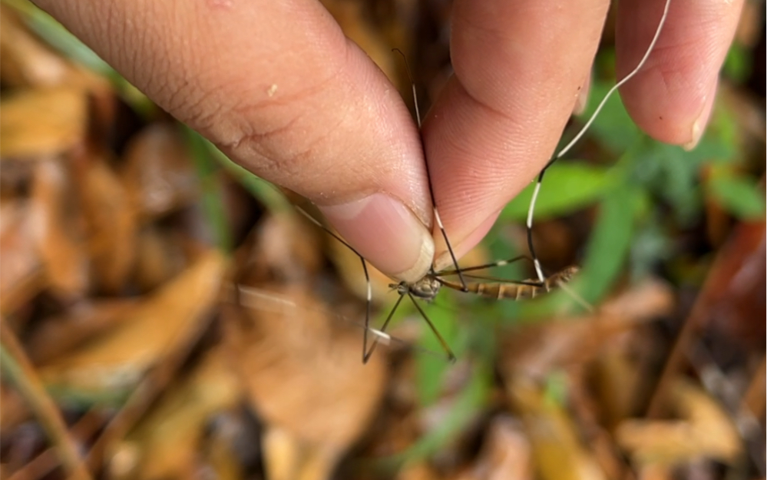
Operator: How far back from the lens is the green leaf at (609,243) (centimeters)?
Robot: 20.3 centimeters.
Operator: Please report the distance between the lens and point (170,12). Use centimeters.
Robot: 12.0 centimeters.
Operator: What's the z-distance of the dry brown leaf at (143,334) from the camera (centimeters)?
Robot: 19.8 centimeters.
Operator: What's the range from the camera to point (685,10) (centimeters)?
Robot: 16.3 centimeters.
